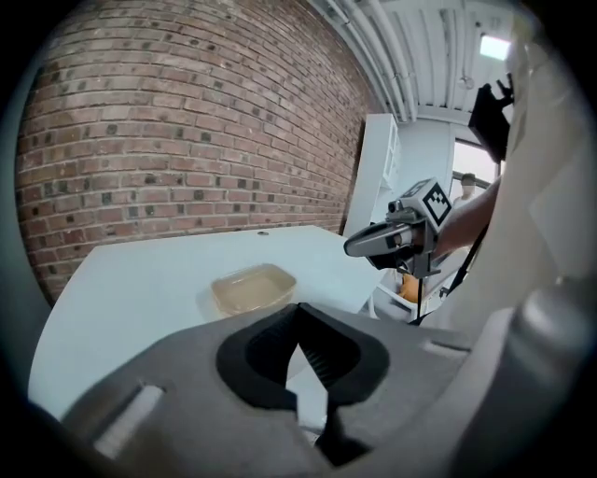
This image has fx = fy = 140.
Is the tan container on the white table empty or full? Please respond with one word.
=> Empty
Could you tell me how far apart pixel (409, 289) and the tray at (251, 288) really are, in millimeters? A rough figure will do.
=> 892
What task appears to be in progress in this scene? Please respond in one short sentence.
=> A person appears to be using hand-held grippers to carry out a manipulation task at a table.
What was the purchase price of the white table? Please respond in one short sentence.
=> The price of the table cannot be determined from the photo.
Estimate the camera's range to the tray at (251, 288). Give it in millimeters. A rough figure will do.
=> 265
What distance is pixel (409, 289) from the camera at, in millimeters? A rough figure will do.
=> 693
